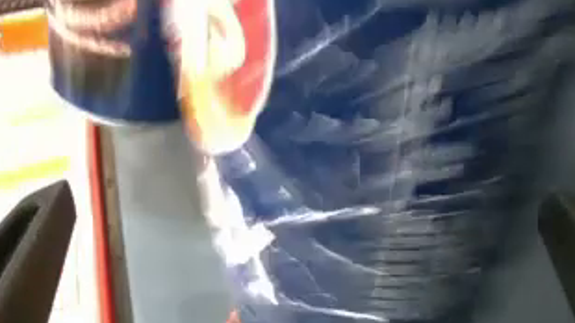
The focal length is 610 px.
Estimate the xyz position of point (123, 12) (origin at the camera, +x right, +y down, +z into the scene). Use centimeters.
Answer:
(-5.5, -4.9, 20.6)

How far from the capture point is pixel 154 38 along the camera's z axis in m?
0.21

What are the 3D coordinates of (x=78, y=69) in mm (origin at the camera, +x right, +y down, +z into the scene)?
(-76, -33, 222)

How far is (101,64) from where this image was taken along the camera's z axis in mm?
216

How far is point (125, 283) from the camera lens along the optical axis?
0.874 ft

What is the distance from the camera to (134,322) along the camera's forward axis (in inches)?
9.83

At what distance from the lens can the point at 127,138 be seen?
34.8 centimetres

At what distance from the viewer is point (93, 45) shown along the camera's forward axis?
21.4cm

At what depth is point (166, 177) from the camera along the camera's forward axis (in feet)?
1.05

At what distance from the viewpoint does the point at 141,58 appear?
0.704 ft

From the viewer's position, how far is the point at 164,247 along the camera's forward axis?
282mm
